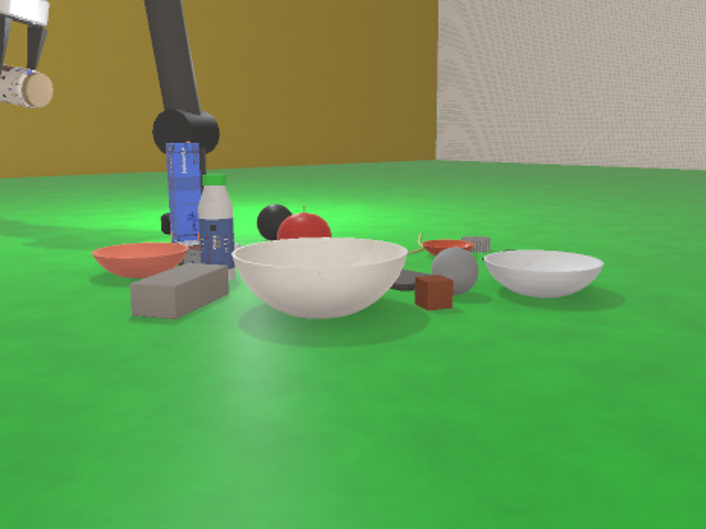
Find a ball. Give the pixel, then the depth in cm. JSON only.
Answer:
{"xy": [457, 268], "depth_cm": 77.3}

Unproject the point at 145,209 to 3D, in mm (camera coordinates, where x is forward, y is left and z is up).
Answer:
(1728, 524, 141)

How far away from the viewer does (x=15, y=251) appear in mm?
1121

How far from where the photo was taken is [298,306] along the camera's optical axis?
26.61 inches

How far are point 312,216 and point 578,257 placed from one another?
37.6 cm

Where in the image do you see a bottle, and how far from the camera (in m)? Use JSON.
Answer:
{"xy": [216, 224], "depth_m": 0.872}

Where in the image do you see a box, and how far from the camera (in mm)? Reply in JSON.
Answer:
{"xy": [183, 190], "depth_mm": 1037}

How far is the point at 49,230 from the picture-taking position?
1361 mm

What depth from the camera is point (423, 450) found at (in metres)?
0.412

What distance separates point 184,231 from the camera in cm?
104.8

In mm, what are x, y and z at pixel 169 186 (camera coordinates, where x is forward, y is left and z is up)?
(1060, 285, 122)

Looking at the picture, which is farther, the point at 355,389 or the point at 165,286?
the point at 165,286

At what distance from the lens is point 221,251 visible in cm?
88.0

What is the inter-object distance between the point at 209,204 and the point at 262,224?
11.99 inches

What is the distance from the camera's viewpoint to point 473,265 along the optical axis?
78.2cm

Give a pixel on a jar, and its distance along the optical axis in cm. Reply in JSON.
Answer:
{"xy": [14, 85], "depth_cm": 137.5}

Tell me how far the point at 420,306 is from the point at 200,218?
0.321m

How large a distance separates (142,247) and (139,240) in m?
0.251

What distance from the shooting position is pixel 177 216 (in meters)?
1.039
